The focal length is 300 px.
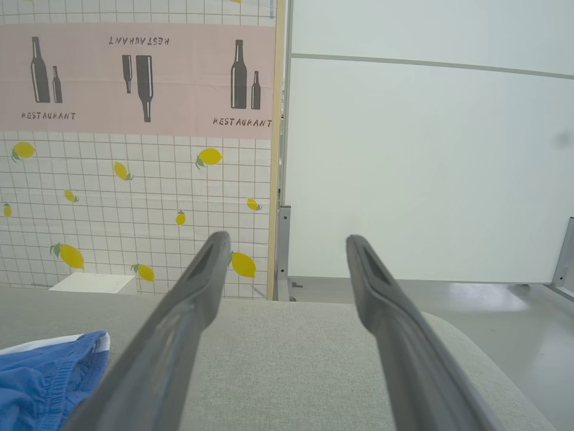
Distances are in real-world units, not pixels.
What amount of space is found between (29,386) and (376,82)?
1.086 metres

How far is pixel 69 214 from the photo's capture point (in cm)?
93.3

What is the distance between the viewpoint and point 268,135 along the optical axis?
886 millimetres

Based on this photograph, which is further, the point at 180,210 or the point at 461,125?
the point at 461,125

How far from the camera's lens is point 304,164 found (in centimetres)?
105.5

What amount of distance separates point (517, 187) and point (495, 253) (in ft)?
0.853

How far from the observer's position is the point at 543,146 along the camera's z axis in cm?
105.5

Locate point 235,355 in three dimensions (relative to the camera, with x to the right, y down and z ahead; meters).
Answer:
(-0.062, 0.169, 0.356)

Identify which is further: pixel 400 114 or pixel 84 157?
pixel 400 114

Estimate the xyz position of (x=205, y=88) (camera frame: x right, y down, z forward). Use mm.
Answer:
(-237, -370, 849)

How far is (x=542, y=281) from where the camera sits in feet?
3.926

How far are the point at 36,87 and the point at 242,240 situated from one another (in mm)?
769

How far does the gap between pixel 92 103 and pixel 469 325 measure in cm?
145.3

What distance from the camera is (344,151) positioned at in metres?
1.045

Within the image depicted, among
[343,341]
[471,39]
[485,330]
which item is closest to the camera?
[343,341]

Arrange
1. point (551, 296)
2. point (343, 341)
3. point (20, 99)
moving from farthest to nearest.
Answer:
point (551, 296), point (20, 99), point (343, 341)

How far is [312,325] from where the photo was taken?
1.418ft

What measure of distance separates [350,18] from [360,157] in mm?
442

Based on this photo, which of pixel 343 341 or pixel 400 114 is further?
pixel 400 114

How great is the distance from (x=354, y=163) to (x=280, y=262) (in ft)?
1.474

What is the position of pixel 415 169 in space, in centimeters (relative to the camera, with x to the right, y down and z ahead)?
(45.9, -16.3, 106.8)

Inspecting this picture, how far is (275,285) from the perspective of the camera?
1.095m

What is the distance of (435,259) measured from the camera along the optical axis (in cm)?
116.3
